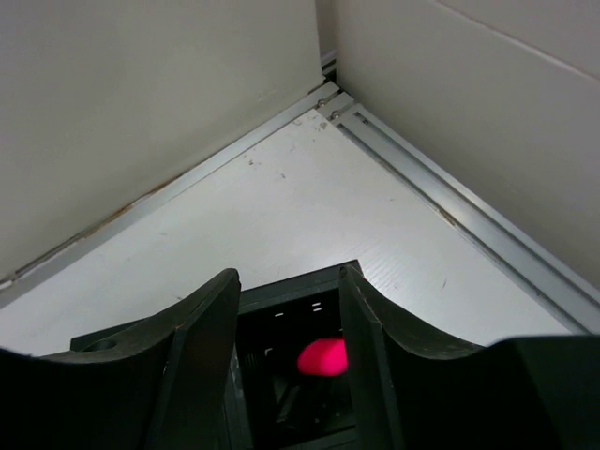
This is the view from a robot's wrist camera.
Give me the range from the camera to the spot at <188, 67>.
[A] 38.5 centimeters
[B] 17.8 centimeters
A
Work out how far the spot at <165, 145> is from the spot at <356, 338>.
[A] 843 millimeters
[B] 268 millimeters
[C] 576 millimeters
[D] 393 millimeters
D
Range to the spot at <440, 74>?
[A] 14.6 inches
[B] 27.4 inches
A
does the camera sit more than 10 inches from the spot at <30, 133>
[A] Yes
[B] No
A
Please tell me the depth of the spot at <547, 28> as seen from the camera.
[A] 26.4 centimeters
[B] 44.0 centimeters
A
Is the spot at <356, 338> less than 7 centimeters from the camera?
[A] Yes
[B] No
B
